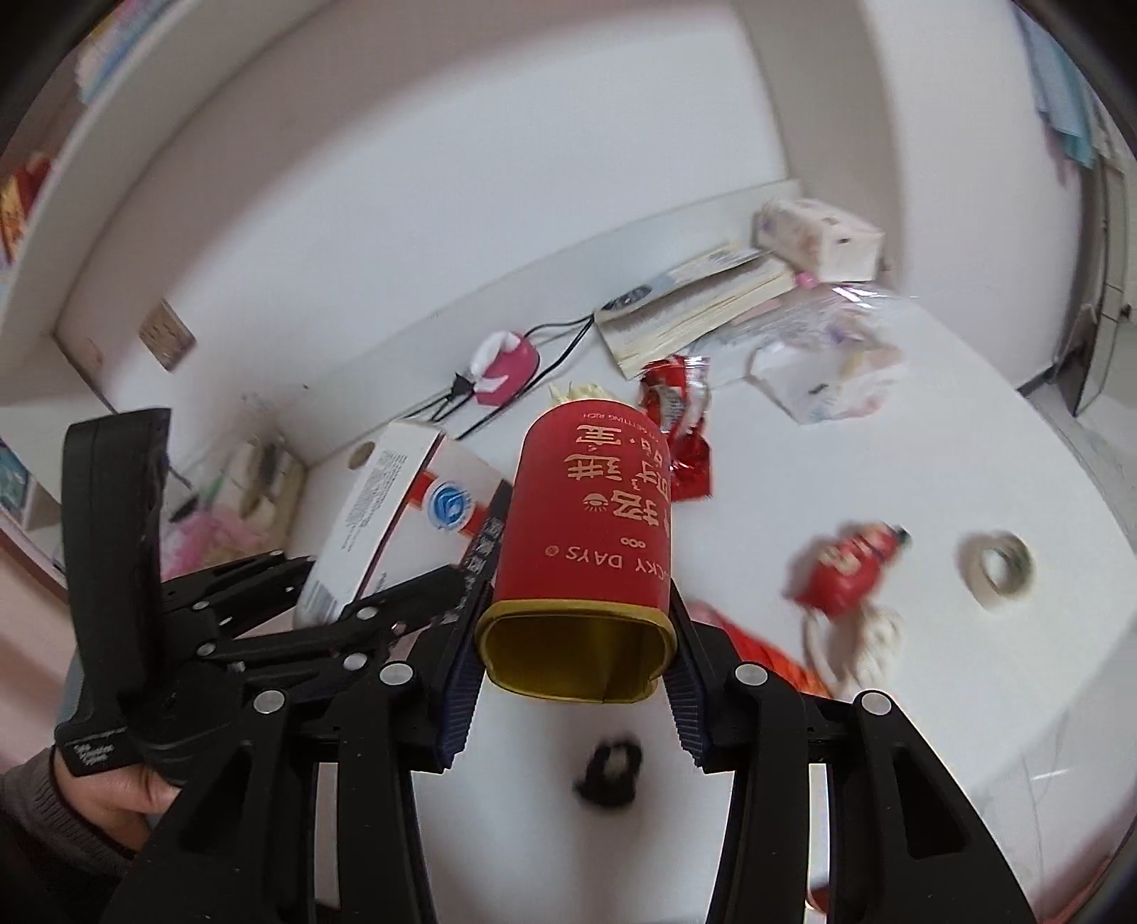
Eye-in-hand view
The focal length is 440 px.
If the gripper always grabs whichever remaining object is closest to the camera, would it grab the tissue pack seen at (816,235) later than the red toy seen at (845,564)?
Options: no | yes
yes
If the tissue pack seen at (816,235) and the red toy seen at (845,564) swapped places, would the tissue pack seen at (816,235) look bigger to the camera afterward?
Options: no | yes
yes
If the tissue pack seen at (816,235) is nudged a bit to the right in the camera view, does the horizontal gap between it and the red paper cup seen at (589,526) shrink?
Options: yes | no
no
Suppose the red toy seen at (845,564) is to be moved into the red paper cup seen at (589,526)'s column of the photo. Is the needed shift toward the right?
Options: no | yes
no
